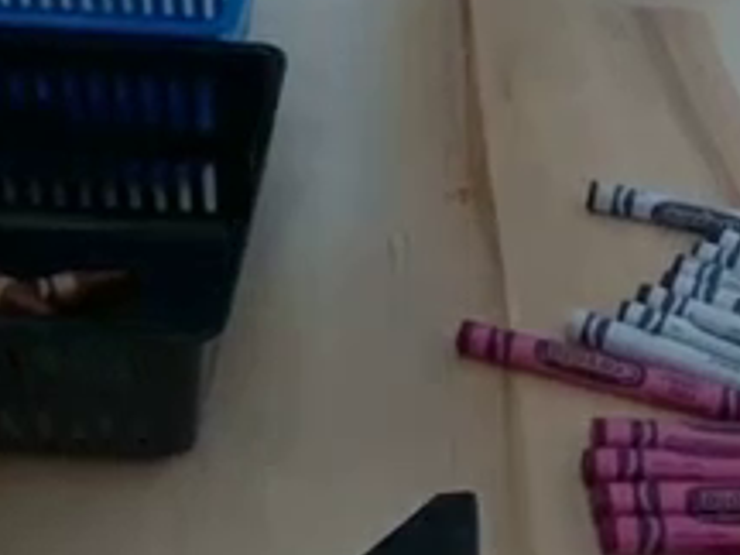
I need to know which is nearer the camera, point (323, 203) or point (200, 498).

point (200, 498)

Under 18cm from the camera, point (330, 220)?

no

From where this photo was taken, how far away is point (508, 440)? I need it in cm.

26.5cm

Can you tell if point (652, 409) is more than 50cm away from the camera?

no

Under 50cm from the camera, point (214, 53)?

yes

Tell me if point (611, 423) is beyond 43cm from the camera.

no

